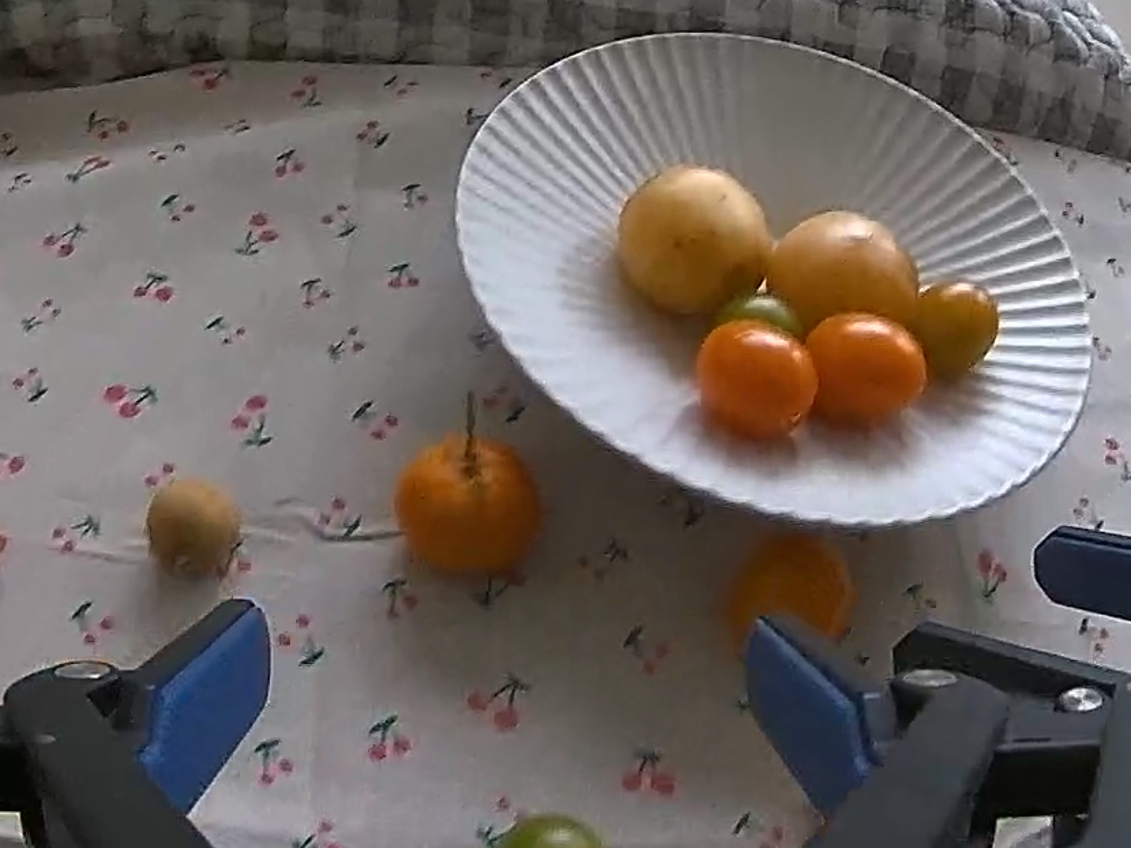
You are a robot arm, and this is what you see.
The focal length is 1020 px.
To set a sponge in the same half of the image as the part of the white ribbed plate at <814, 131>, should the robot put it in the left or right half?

Right

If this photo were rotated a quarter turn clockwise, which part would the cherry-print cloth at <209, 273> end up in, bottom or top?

Top

